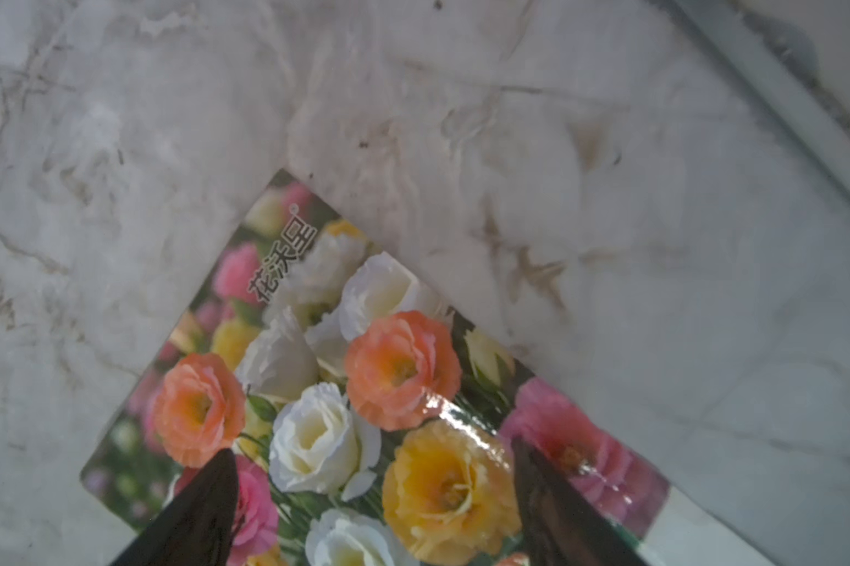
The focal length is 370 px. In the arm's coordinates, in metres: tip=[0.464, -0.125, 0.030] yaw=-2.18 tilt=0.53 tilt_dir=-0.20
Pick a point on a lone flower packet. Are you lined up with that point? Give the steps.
Lone flower packet: pixel (371, 387)
Spot straight below the gripper: (386, 450)
Error right in the picture ~ -0.004 m
Error up in the picture ~ 0.017 m
Picture right, in the arm's axes = (cos(yaw), sin(yaw)) = (cos(-2.18), sin(-2.18)) = (-0.572, -0.820)
Picture up, in the arm's axes = (-sin(yaw), cos(yaw)) = (0.820, -0.572)
Move = error right * picture right + error up * picture up = -0.004 * (-0.572, -0.820) + 0.017 * (0.820, -0.572) = (0.016, -0.006) m
Target = tip + move = (0.464, -0.125) + (0.016, -0.006) = (0.480, -0.131) m
Distance to move = sqrt(0.016**2 + (-0.006)**2) = 0.017 m
Lined up (within 0.02 m)? 0.017 < 0.02, so yes
